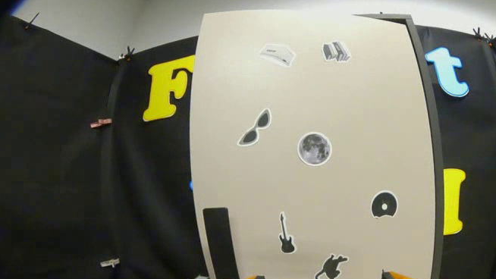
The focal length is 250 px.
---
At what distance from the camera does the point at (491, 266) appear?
approx. 582 millimetres
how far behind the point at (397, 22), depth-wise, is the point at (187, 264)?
approx. 506 millimetres
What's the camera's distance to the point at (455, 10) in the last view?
approx. 858 millimetres
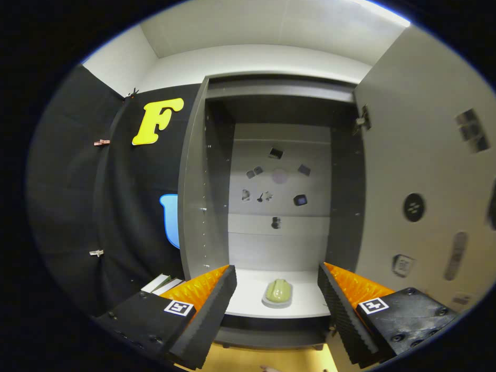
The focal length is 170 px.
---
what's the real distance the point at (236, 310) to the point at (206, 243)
approx. 200 millimetres
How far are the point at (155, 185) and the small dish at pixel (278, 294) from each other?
approx. 724 millimetres
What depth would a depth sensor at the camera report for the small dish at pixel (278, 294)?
approx. 337 millimetres
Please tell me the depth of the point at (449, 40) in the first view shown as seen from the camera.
approx. 835 millimetres
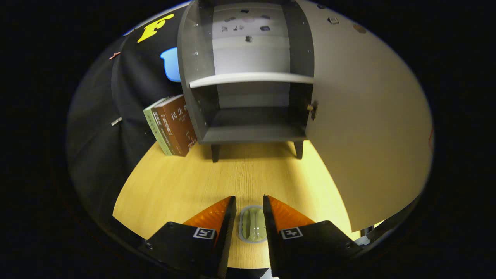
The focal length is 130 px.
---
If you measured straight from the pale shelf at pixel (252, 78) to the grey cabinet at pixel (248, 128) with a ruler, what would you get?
approx. 218 millimetres
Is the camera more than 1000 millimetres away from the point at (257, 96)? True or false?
false
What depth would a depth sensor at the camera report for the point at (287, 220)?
approx. 85 millimetres
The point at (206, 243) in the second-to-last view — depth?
approx. 394 millimetres
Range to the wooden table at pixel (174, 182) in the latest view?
approx. 392 millimetres
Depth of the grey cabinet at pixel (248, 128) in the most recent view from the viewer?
approx. 451 millimetres
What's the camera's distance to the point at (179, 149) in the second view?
approx. 765 millimetres
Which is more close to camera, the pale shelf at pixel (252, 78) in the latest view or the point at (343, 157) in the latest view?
the point at (343, 157) in the latest view
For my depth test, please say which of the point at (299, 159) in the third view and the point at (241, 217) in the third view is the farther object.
the point at (299, 159) in the third view
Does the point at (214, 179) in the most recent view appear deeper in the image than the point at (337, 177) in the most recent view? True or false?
true
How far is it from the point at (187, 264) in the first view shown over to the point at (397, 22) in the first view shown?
approx. 1119 millimetres
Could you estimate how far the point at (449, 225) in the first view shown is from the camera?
approx. 708 millimetres
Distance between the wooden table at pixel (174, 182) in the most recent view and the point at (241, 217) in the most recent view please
approx. 288 millimetres
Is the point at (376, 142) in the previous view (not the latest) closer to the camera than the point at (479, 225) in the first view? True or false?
true
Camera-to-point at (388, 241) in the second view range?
approx. 190 millimetres
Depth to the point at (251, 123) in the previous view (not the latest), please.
approx. 613 millimetres
